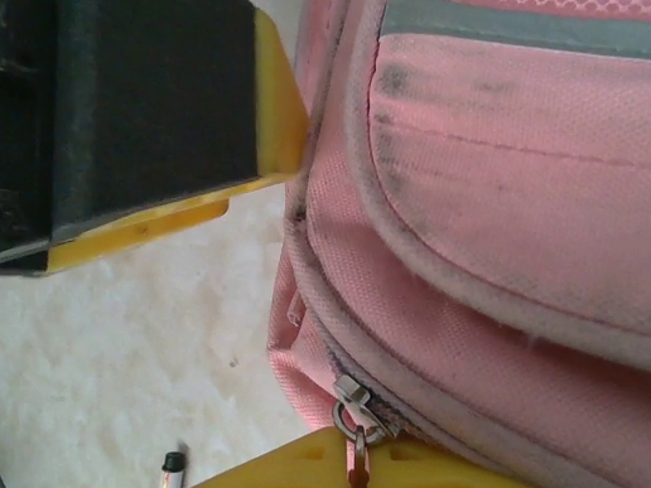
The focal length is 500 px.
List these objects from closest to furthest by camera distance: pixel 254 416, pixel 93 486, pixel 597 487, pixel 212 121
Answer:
pixel 597 487 < pixel 212 121 < pixel 254 416 < pixel 93 486

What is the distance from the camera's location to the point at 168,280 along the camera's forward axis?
0.925 ft

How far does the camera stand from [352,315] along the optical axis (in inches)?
3.52

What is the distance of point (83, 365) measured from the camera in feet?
1.032

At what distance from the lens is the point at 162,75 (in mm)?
86

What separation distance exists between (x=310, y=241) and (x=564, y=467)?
0.058 metres

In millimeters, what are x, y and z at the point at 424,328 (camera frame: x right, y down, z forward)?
(17, 14, 83)

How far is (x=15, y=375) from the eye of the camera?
0.358 metres

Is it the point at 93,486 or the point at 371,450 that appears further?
the point at 93,486

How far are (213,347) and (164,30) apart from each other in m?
0.193

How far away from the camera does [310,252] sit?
97 millimetres

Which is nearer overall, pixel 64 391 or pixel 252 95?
pixel 252 95

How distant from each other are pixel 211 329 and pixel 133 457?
0.304 feet

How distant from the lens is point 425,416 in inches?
3.14

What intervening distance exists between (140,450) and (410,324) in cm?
24.6

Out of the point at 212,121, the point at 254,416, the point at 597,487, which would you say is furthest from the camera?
the point at 254,416

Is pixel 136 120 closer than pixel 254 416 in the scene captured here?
Yes

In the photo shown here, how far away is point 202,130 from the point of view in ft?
0.295

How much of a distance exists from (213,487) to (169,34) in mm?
74

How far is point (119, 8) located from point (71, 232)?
0.037m

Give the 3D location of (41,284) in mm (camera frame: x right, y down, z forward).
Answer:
(-201, 29, 356)

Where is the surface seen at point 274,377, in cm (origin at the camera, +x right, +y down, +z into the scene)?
(-2.4, 6.3, 23.2)

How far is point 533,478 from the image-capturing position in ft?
0.229
